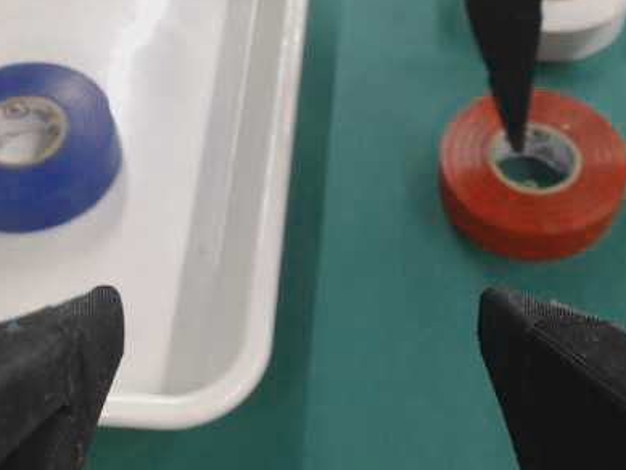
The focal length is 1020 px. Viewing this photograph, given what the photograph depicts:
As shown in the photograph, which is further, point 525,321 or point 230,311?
point 230,311

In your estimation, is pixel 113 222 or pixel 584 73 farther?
pixel 584 73

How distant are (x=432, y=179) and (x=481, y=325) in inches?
10.44

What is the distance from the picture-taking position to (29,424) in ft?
0.41

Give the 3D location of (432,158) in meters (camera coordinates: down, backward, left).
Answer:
(-0.032, -0.432, -0.050)

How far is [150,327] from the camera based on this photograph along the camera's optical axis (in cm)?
38.3

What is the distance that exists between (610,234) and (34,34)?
27.1cm

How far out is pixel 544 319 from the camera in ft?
0.45

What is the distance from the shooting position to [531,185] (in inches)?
16.59

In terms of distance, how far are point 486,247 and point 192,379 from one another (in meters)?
0.13

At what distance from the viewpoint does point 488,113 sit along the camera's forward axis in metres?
0.42

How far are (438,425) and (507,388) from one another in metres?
0.22

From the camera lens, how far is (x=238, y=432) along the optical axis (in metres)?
0.36

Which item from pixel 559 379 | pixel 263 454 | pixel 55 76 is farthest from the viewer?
pixel 55 76

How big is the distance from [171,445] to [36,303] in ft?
0.26

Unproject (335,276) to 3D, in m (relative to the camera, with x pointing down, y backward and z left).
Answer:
(0.016, -0.398, -0.009)

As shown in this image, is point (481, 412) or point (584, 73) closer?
point (481, 412)

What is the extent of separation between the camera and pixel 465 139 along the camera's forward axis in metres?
0.41

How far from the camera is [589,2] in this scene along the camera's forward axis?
45.8 cm

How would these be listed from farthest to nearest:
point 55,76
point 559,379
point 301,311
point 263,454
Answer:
point 55,76 > point 301,311 > point 263,454 > point 559,379

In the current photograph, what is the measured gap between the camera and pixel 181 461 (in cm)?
35.3

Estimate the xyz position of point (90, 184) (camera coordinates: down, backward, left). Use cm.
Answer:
(-2.0, -40.4, 8.8)

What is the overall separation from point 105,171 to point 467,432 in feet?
0.57
